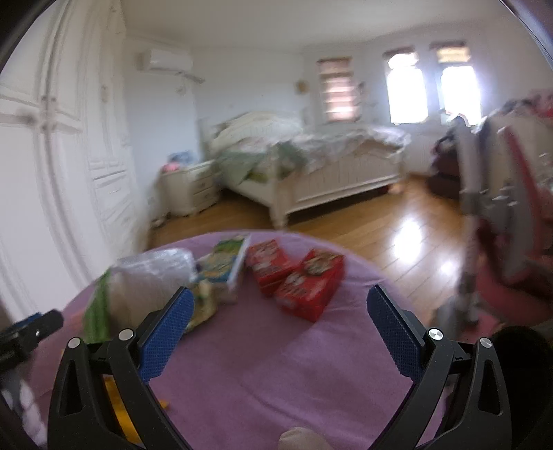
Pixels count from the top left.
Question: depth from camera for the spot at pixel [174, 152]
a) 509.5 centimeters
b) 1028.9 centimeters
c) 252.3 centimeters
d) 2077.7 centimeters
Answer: c) 252.3 centimeters

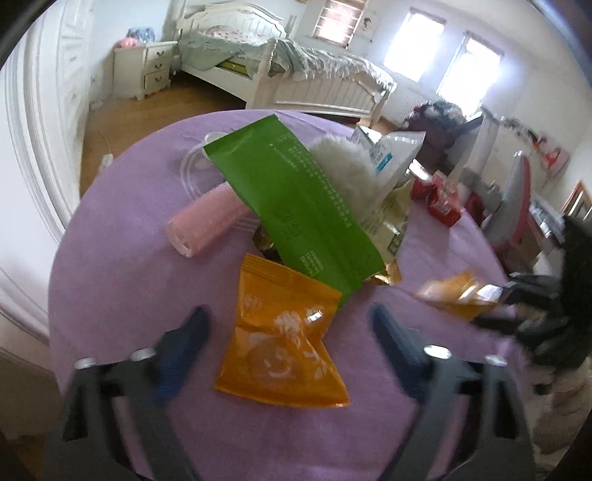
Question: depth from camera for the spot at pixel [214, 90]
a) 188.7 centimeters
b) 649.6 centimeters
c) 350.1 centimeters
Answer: a) 188.7 centimeters

